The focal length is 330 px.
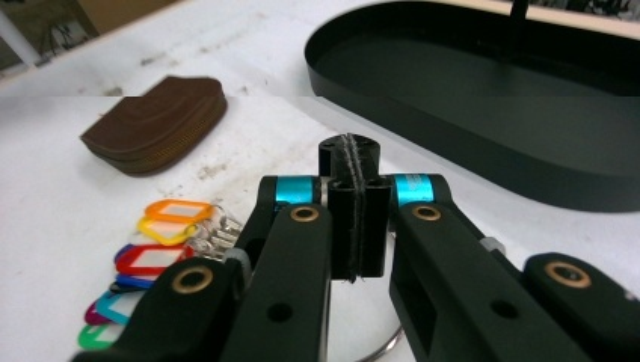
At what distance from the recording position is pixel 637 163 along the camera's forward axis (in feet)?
0.621

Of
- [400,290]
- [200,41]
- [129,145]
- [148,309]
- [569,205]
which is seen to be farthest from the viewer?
[200,41]

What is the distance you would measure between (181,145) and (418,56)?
22.3 cm

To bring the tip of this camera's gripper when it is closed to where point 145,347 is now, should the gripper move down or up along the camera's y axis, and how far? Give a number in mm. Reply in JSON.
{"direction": "down", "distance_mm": 17}

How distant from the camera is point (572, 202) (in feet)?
0.559

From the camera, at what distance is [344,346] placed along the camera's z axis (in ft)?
0.496

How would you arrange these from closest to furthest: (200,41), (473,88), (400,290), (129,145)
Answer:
(400,290) < (129,145) < (473,88) < (200,41)

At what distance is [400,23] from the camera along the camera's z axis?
33.4 centimetres

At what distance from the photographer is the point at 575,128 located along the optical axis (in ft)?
0.708

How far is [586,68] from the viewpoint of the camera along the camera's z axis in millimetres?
249

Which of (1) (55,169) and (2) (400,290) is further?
(1) (55,169)

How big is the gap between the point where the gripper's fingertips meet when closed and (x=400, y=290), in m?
0.040

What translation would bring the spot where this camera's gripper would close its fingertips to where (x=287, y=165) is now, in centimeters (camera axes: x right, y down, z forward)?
(-3.2, -1.8, 12.5)

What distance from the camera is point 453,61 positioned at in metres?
0.291

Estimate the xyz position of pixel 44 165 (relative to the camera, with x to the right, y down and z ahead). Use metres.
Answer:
(-0.243, -0.014, 0.287)

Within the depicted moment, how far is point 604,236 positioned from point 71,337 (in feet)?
0.936

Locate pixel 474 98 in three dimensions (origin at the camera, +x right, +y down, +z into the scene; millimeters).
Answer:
(120, -63, 253)

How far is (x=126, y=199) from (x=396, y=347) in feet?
0.688

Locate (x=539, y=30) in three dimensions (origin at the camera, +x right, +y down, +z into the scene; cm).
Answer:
(17.5, -11.9, 25.9)

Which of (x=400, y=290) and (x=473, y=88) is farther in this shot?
(x=473, y=88)

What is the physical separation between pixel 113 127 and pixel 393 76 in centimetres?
23.6

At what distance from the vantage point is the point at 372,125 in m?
0.250

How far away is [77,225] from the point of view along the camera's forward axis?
23.1 cm

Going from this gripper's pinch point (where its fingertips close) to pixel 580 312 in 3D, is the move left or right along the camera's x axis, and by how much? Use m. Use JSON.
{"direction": "right", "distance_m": 0.032}

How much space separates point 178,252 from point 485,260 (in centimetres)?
18.2

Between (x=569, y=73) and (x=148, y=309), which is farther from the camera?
(x=569, y=73)

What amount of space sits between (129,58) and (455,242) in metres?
0.472
